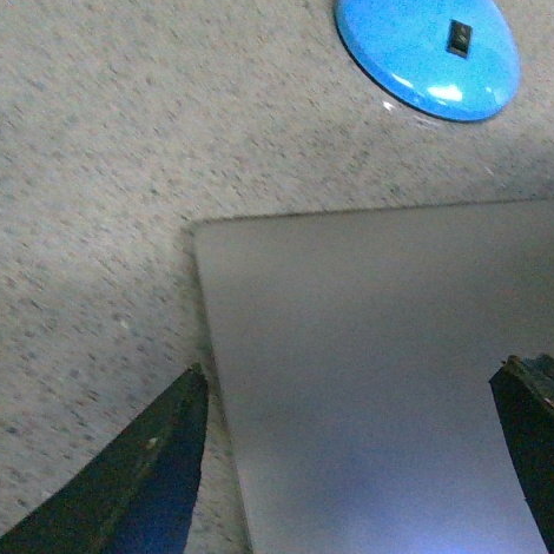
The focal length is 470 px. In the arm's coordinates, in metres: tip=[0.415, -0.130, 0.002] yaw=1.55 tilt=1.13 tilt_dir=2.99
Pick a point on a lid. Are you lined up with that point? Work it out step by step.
Lid: pixel (417, 47)
Going straight down, the gripper lands at: (261, 460)
Offset right in the picture ≈ 0.072 m
Offset up in the picture ≈ 0.234 m
Picture right, in the arm's axes = (cos(yaw), sin(yaw)) = (cos(1.55), sin(1.55)) = (0.021, 1.000)
Picture up, in the arm's axes = (-sin(yaw), cos(yaw)) = (-1.000, 0.021)
Move = offset right · picture right + offset up · picture up = 0.072 · (0.021, 1.000) + 0.234 · (-1.000, 0.021) = (-0.232, 0.077) m
New position = tip + move = (0.415, -0.130) + (-0.232, 0.077) = (0.183, -0.053) m
Distance to move = √((-0.232)² + 0.077²) = 0.244 m
Lined up (within 0.02 m)? 0.244 ≥ 0.02, so no
